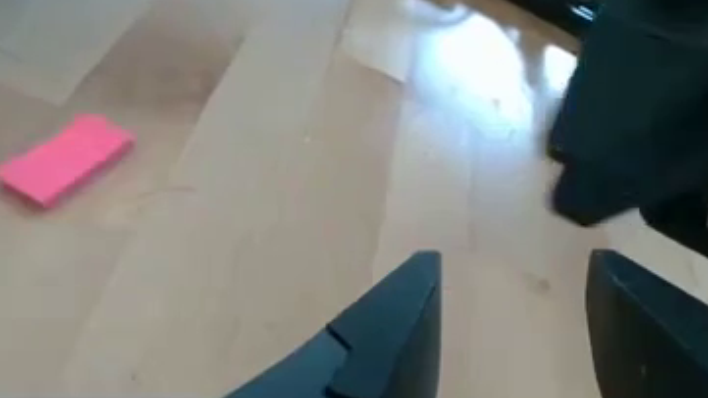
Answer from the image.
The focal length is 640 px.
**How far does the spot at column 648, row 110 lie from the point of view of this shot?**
The depth is 4.7 inches.

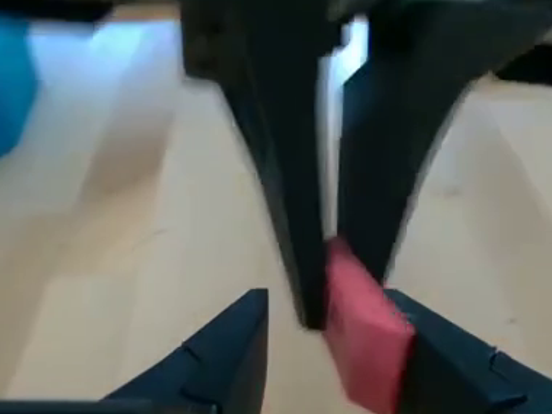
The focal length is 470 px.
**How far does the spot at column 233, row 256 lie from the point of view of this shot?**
The depth is 10.2 inches.

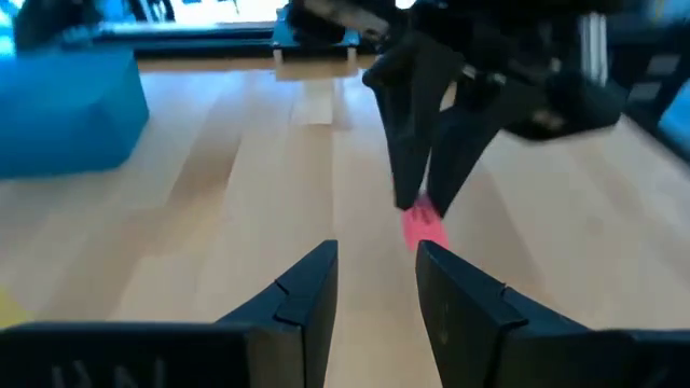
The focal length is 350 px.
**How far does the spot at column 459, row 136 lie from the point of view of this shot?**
The depth is 7.1 inches.

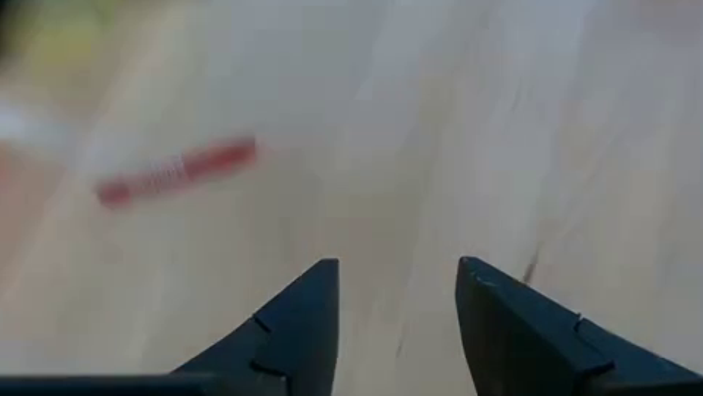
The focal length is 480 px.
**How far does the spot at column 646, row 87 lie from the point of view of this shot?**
The depth is 7.9 inches.

